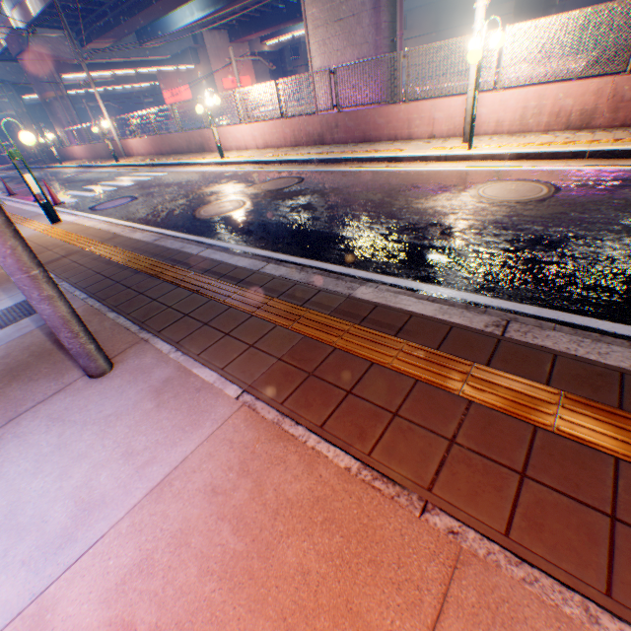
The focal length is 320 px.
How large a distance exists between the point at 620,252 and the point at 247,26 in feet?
150

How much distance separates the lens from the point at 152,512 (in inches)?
67.4

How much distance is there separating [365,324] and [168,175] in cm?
1418

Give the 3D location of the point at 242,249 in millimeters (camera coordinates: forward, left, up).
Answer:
(5211, 1213, 1083)

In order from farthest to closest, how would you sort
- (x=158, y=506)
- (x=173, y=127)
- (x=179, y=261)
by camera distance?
1. (x=173, y=127)
2. (x=179, y=261)
3. (x=158, y=506)

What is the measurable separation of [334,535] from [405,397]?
36.0 inches

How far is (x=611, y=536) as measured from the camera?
1336 mm

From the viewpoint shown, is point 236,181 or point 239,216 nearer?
point 239,216

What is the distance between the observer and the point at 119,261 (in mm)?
4984

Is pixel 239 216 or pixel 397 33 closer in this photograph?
pixel 239 216

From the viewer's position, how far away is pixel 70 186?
1530 centimetres

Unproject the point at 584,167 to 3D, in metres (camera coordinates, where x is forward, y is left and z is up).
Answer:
(6.05, -5.15, 2.85)

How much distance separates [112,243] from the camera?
232 inches

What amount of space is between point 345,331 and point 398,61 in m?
9.89

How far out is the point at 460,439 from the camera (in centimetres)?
179

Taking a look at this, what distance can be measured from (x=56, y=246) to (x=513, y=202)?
8.43 m

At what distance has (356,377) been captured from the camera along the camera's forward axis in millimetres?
2281

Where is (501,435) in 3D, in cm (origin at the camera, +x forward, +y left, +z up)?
(177, -104, -67)

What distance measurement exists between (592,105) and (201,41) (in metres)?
42.6

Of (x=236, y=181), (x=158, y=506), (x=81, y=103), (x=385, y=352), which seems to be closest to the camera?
(x=158, y=506)

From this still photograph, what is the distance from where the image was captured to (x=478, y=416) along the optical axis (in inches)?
74.1

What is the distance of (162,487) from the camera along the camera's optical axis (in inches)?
71.6
